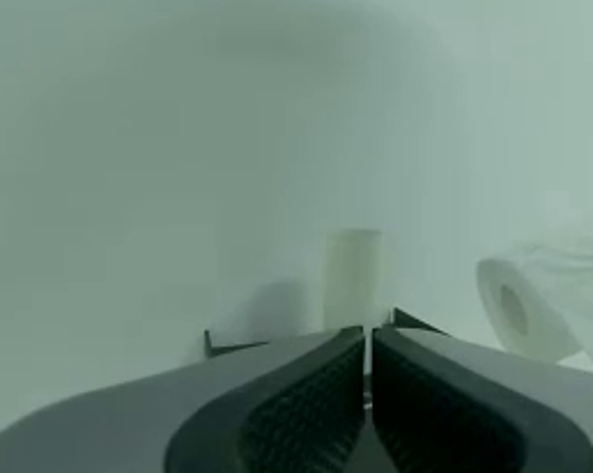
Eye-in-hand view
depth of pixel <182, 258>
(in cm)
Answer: 27.9 centimetres.
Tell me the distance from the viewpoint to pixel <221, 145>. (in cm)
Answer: 27.7 centimetres.
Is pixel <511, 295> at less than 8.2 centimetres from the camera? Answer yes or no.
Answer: No.
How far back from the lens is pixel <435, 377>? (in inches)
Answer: 3.1 inches.
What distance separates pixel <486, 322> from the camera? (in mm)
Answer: 393 millimetres.
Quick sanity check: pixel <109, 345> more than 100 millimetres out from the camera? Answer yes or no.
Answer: Yes.
